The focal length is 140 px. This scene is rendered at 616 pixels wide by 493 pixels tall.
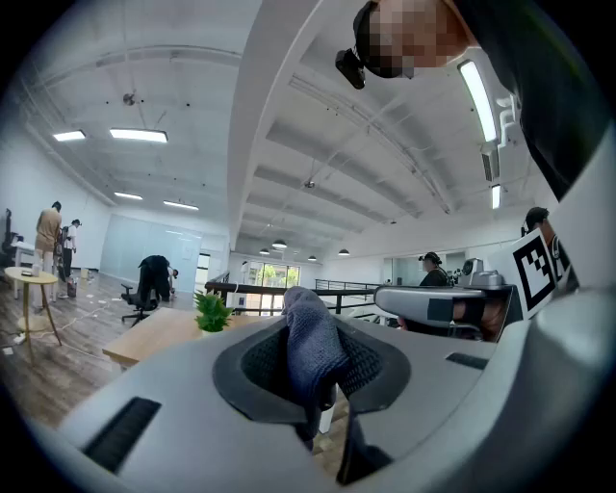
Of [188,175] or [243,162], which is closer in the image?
[243,162]

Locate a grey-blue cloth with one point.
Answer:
[305, 336]

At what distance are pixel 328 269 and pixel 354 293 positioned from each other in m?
4.697

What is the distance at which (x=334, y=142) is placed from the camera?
242.8 cm

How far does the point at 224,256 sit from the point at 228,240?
66.8 cm

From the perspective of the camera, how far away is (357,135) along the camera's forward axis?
7.058 feet

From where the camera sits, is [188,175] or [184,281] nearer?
[188,175]

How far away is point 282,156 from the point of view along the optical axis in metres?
2.899

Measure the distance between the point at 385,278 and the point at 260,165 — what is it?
6.249 meters

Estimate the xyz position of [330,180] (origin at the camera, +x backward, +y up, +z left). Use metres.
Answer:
(-3.680, 1.737, -0.621)

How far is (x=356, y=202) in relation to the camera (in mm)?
4673

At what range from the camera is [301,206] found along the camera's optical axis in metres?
5.014

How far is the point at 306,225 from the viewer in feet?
19.943

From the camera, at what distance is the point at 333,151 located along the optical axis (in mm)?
2624

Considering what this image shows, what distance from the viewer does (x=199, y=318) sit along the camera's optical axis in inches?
22.75

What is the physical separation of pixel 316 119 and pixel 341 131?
0.490m

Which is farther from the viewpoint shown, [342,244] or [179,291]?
[342,244]

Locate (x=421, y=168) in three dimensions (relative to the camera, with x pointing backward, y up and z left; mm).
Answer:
(-2283, 1533, -2279)
